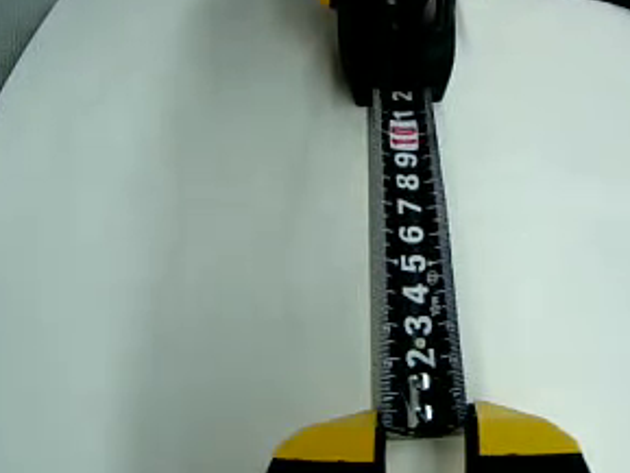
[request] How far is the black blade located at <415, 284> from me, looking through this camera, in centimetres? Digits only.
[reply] 13.5
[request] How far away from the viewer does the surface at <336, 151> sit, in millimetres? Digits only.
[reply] 171
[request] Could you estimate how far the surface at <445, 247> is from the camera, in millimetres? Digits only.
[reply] 139
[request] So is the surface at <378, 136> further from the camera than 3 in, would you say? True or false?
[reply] true
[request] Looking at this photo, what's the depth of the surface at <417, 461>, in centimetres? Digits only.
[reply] 12.0
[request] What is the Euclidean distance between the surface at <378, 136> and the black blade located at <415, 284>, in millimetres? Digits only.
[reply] 57
